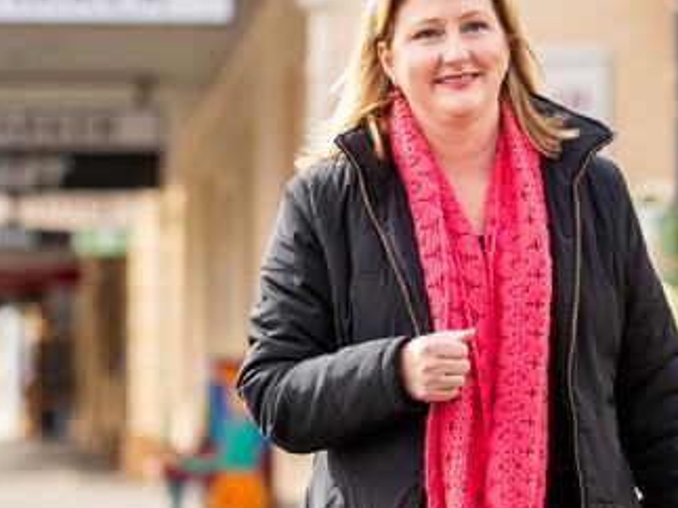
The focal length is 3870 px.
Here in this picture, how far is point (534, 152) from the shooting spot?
5.54 meters

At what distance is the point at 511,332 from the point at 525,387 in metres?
0.08

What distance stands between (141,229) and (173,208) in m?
5.67

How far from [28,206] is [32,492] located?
12.4ft

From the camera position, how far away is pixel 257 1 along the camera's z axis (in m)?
26.8

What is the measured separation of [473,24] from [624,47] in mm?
15580

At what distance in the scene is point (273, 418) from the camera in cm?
531

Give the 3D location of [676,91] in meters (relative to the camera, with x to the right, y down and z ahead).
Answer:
(1.74, -0.84, 19.88)

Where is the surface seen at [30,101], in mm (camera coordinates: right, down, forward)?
(-2774, -1369, 34963)

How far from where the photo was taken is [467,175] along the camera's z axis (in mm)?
5574

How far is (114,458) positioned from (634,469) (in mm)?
49287

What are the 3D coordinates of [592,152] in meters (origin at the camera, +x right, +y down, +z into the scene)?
(0.37, -0.15, 5.60)

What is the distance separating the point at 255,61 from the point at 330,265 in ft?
77.1

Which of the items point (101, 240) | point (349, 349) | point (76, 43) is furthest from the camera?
point (101, 240)

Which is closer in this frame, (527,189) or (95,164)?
(527,189)

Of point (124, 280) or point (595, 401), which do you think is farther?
point (124, 280)

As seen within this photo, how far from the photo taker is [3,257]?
78.6 metres

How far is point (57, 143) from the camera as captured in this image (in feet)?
100

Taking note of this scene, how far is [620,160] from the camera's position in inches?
825

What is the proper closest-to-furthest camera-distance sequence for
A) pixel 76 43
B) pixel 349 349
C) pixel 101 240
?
1. pixel 349 349
2. pixel 76 43
3. pixel 101 240

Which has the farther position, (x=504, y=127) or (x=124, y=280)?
(x=124, y=280)

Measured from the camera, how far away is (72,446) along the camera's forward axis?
69.3 m

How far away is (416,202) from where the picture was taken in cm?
539
